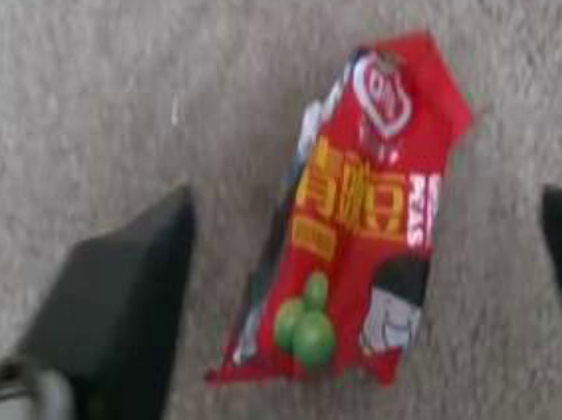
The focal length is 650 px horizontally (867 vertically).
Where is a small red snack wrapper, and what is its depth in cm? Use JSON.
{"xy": [336, 291], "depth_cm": 13.7}
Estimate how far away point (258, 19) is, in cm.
15.4
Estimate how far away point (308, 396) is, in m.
0.15
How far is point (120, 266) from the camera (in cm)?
9.6
